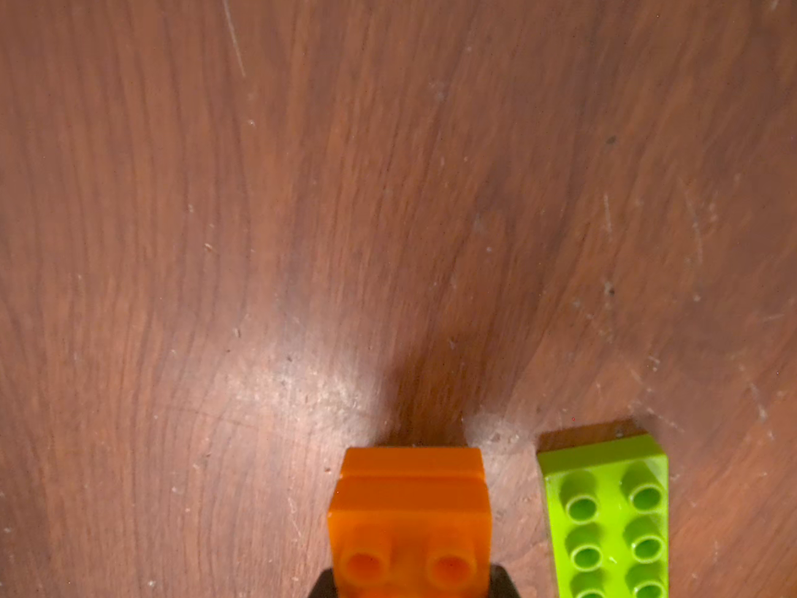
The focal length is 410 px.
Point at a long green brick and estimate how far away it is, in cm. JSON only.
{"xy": [607, 479], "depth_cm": 10.8}
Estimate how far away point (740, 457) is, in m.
0.116
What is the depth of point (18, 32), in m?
0.087
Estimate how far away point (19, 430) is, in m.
0.124
